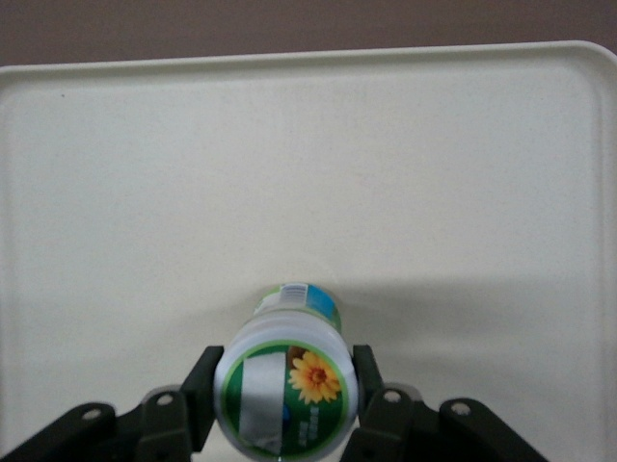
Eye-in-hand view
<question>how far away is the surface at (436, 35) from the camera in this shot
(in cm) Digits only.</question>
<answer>21.9</answer>
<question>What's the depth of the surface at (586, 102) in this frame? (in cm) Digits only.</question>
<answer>21.6</answer>
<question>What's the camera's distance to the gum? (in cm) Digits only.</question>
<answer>12.8</answer>
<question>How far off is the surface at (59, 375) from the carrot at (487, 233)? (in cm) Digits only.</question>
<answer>Carrot not visible</answer>
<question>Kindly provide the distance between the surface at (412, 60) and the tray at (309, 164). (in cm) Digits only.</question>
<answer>8.6</answer>
